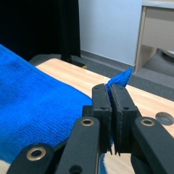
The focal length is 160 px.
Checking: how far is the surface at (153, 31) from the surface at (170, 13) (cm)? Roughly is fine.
Roughly 20 cm.
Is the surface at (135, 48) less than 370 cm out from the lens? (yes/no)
Yes.
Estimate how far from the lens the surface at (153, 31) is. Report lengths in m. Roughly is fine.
Roughly 1.40 m.
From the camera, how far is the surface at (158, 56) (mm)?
Roughly 1955 mm.
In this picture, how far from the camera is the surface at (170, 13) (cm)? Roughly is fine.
Roughly 125 cm.
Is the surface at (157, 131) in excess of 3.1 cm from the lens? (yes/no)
Yes.
